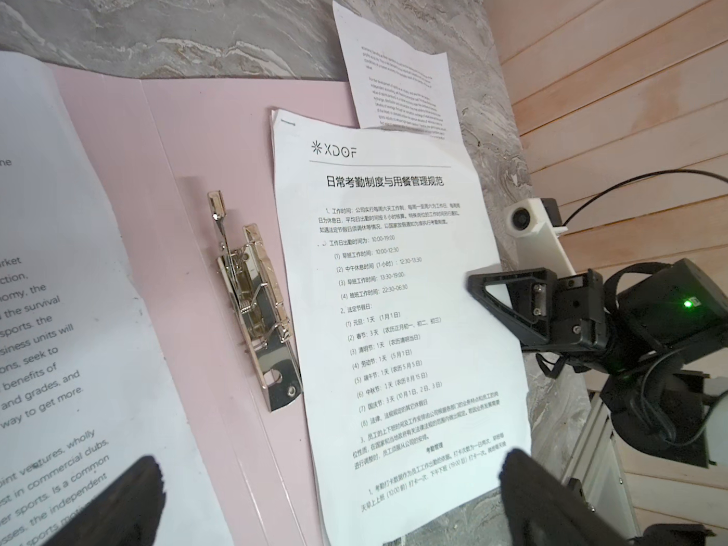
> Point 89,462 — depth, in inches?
That's 5.8 in.
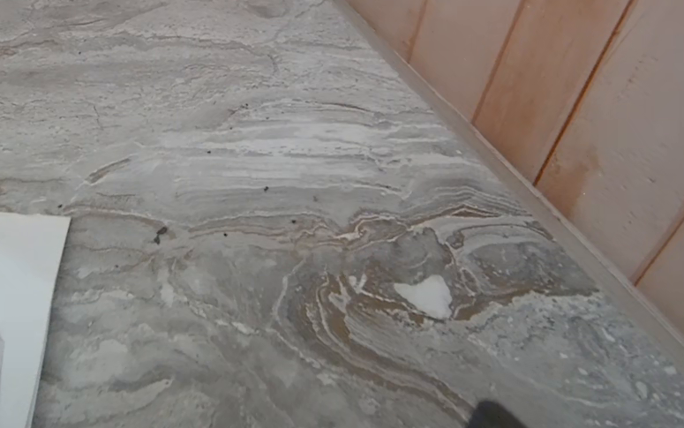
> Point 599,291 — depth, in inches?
That's 11.2 in.
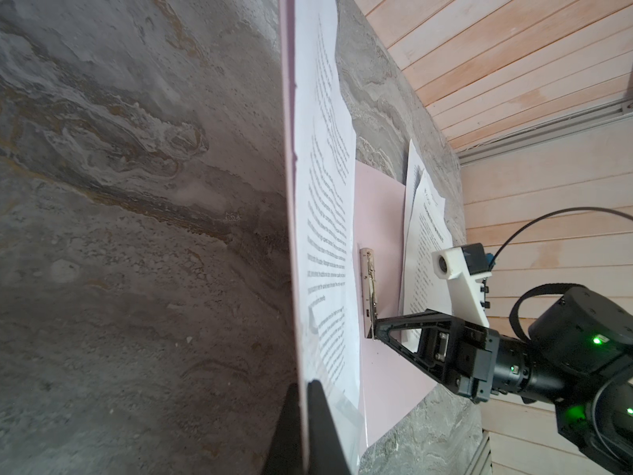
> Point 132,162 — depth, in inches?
That's 5.7 in.
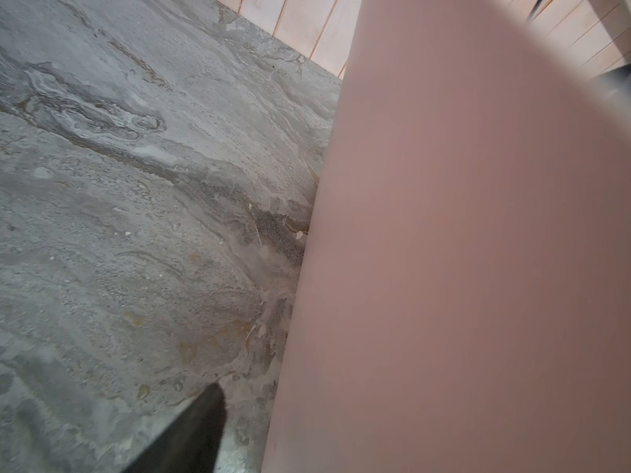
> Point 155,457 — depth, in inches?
That's 2.8 in.
